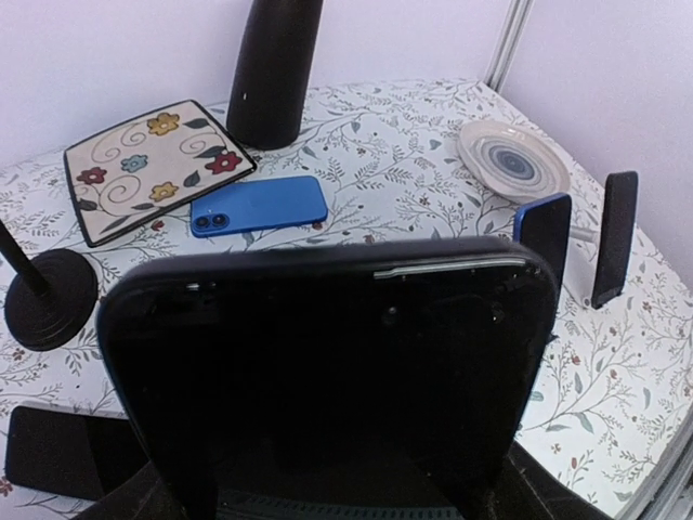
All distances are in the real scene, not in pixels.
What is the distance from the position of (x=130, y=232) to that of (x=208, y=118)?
0.200 m

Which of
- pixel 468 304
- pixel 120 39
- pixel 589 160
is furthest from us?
pixel 589 160

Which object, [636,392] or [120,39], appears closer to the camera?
[636,392]

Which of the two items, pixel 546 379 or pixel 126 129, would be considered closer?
pixel 546 379

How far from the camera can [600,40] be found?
0.469 m

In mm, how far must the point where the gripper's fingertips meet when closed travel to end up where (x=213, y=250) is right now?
293

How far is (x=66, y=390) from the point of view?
242 millimetres

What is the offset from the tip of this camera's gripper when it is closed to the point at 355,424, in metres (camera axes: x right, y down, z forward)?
(0.002, -0.024, -0.038)

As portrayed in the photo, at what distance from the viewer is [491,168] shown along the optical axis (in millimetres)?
481

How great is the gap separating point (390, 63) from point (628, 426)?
0.652 m

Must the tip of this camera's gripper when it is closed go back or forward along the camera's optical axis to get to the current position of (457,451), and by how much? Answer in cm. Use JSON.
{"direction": "back", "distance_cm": 3.2}

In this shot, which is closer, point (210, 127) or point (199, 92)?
point (210, 127)

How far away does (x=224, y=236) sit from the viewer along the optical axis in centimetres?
36.4

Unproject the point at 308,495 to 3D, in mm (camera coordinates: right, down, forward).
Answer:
(-7, 49, 64)

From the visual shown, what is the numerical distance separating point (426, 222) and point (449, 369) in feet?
1.211

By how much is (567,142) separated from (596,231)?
0.283m

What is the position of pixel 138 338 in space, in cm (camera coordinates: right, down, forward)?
(-3.0, 1.2, 4.7)

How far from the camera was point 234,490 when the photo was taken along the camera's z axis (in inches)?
2.48

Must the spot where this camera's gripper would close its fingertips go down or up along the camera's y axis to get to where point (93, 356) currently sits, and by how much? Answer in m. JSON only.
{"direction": "down", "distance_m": 0.038}

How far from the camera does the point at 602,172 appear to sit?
56.2 centimetres

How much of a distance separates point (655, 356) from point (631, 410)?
9.6 centimetres

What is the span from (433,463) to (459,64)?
773 millimetres

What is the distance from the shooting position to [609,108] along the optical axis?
509mm

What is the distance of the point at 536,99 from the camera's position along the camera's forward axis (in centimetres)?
65.0

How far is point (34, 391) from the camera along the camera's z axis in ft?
0.764

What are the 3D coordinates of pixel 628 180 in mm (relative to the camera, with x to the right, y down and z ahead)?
(296, -77, 299)

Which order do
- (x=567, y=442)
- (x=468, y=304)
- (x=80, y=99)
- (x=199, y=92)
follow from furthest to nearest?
(x=199, y=92) → (x=80, y=99) → (x=567, y=442) → (x=468, y=304)
